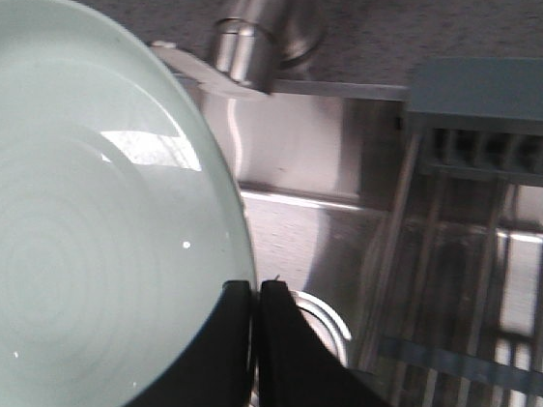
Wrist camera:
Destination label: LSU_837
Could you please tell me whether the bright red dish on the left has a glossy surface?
The dish is pale, not red, and looks glossy.
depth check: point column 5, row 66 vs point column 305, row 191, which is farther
point column 305, row 191
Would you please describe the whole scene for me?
A pale, glossy dish is held at the left by dark gripper fingers over a metal sink. A rack with thin bars and a grey-green piece at its top stands on the right. The base of a metal tap is visible at the top, next to a dark speckled counter.
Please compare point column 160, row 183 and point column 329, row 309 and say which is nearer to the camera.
point column 160, row 183
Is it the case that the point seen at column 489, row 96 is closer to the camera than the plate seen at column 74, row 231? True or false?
false
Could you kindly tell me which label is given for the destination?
LSU_837
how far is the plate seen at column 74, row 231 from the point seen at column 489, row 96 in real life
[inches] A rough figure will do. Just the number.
9
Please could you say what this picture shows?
It shows a close-up of a dark gripper holding a pale dish above a metal sink, with a barred rack to the right.
